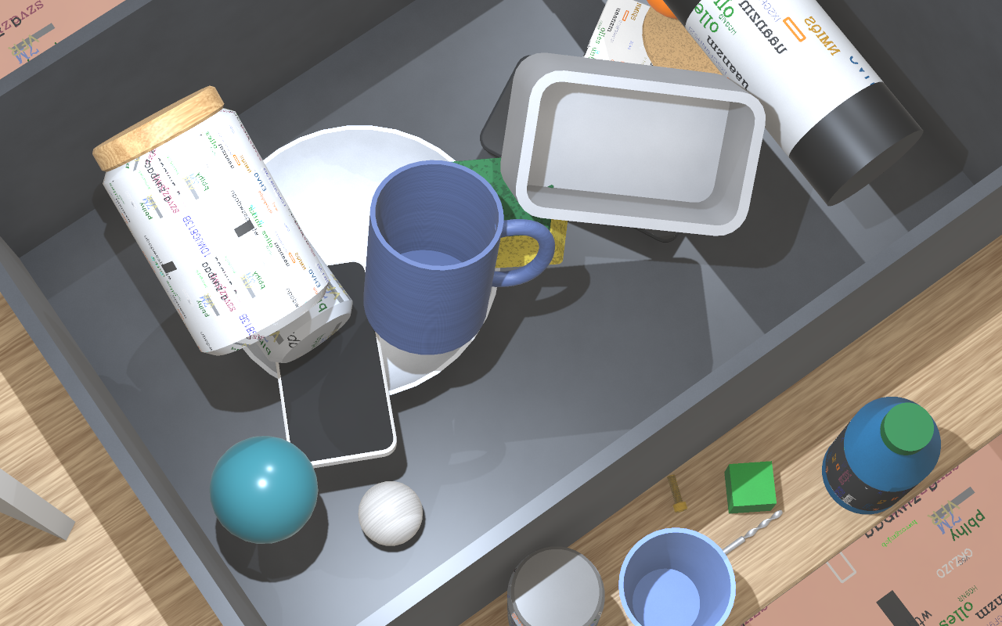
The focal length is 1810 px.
Any idea how far the cup near (676, 581) is from the ball near (263, 489), in centimeters? No need to be exact.
=> approx. 30 cm
i need the depth for the mug near (439, 233)
Report lengths in centimeters. No need to be exact.
=> approx. 115 cm
How far from the camera would you say the ball near (263, 489) is, in centimeters? No need to be exact.
=> approx. 109 cm
what is distance of the cup near (676, 581) to the camera
Report lengths in centimeters. No need to be exact.
=> approx. 121 cm
Could you work out the distance between the spot at (633, 190) and the mug near (439, 233), in centimeters? No need to be exact.
=> approx. 13 cm
